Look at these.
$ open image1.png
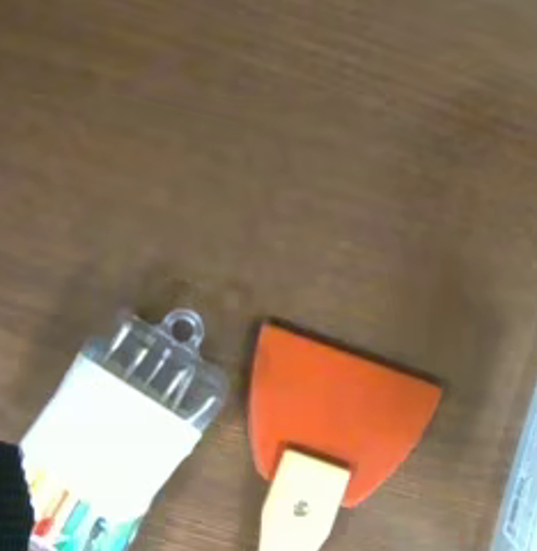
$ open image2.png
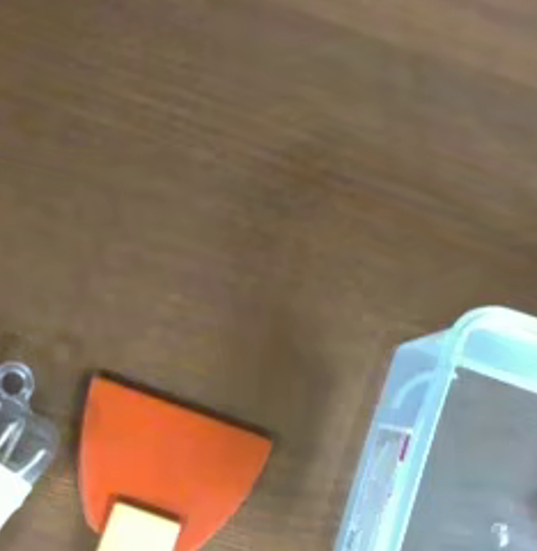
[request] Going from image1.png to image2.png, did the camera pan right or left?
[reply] right
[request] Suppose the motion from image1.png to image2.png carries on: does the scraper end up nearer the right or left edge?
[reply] left
